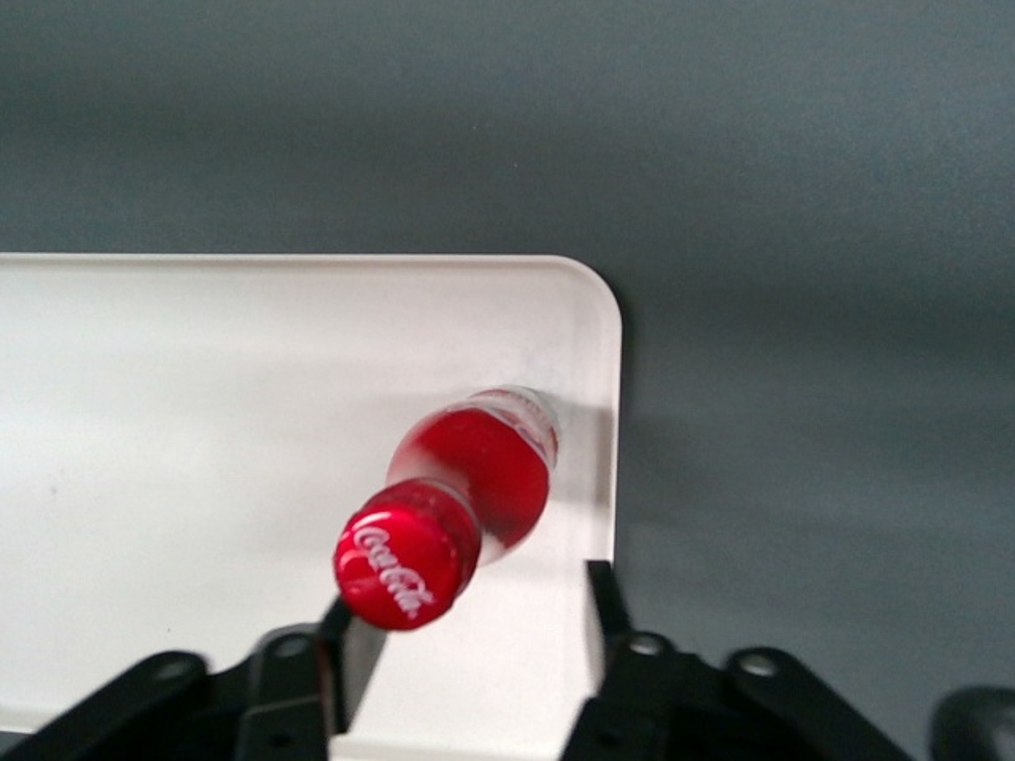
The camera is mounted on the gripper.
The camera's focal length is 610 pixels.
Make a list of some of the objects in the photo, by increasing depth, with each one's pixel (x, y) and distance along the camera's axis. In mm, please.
- red Coca-Cola bottle: [471, 479]; 174 mm
- white plastic tray: [187, 444]; 323 mm

